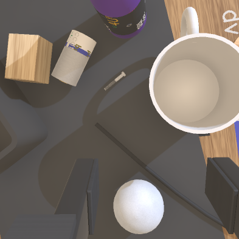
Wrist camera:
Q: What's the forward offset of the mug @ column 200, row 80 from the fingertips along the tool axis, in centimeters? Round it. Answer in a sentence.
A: Only counting the approach direction, the mug @ column 200, row 80 is forward of the fingertip plane by 16 cm.
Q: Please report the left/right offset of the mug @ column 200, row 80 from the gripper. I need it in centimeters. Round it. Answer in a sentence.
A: To line the gripper up with the mug @ column 200, row 80, it needs to move 8 cm right.
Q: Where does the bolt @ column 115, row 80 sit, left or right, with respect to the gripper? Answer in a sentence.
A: Relative to the gripper, the bolt @ column 115, row 80 is on the left.
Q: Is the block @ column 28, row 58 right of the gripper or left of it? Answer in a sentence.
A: Measured against the claw, the block @ column 28, row 58 lies left.
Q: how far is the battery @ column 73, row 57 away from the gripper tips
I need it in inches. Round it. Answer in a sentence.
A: The battery @ column 73, row 57 sits 7 in from the gripper's fingertips.
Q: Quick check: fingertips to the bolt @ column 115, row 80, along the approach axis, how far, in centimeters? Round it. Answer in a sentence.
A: Looking down the gripper's axis, the fingertips are behind the bolt @ column 115, row 80 by 17 cm.
